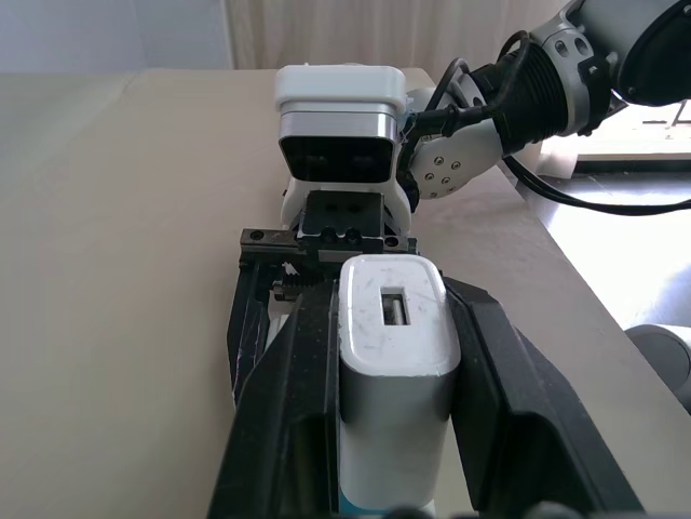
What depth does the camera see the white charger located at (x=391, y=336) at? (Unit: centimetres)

It's about 8 cm away.

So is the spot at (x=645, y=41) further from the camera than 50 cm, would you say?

No.

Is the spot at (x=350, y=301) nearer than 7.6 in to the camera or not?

Yes.

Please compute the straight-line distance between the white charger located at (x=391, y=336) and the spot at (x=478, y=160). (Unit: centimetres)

approx 20 cm

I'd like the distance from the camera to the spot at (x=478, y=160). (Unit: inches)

I'd say 10 in.

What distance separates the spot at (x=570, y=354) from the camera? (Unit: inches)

That's 8 in.

